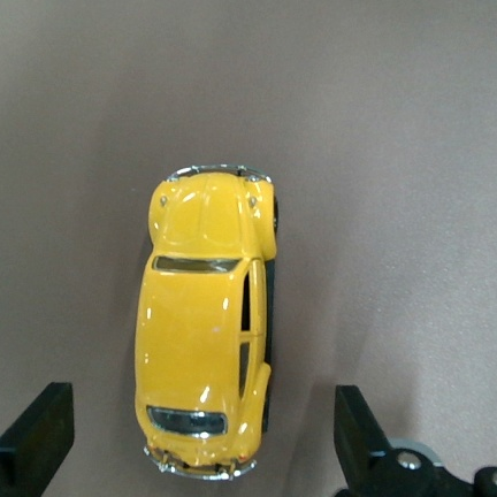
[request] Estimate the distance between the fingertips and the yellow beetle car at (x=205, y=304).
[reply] 0.046 m.
